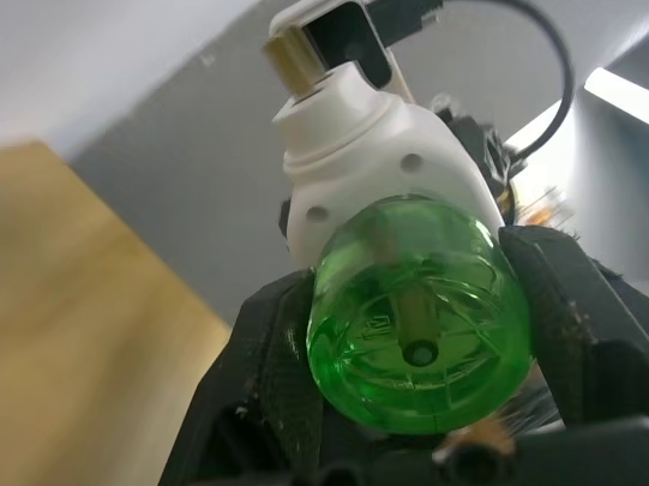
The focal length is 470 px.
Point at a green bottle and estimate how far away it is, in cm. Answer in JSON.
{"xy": [418, 331], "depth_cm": 8.8}
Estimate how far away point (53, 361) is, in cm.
30.3
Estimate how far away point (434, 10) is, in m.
0.213
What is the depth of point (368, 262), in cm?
8.9
